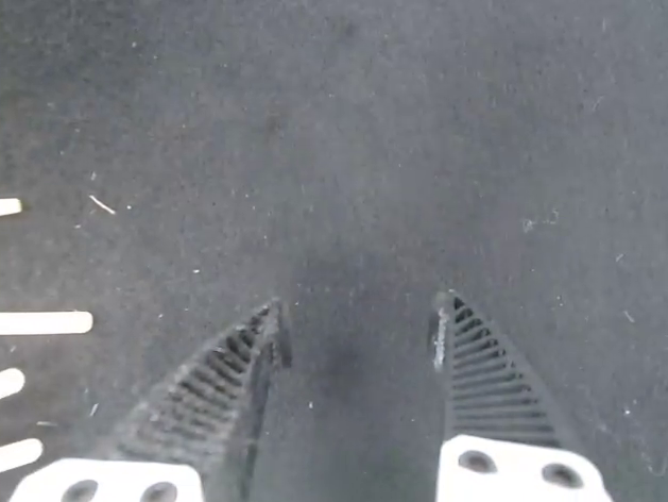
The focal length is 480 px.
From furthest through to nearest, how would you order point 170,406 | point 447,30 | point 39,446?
point 447,30, point 39,446, point 170,406

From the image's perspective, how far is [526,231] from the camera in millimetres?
161

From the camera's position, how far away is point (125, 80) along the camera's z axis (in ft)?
0.470

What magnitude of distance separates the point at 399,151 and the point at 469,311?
0.203 feet

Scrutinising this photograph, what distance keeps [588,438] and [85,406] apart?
0.156 meters

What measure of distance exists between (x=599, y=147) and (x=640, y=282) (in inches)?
1.90

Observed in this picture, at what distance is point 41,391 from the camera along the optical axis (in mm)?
134

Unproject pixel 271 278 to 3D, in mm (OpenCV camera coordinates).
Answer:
(-19, 8, 146)

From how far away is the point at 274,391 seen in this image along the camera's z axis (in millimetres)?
145

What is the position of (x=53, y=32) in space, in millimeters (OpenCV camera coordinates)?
(-83, -65, 141)

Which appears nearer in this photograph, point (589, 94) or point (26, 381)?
point (26, 381)

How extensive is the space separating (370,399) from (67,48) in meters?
0.139

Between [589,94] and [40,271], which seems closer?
[40,271]

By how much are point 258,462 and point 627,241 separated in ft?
0.461

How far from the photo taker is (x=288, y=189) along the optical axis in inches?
5.86

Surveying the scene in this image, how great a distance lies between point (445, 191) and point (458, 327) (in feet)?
0.197

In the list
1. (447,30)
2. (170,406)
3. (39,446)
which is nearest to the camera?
(170,406)

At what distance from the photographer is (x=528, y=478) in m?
0.072

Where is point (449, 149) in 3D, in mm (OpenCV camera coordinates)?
(38, -33, 158)

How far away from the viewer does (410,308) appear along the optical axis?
15.3cm

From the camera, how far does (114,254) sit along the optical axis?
0.139m

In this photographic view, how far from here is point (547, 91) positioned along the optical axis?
16.6 cm
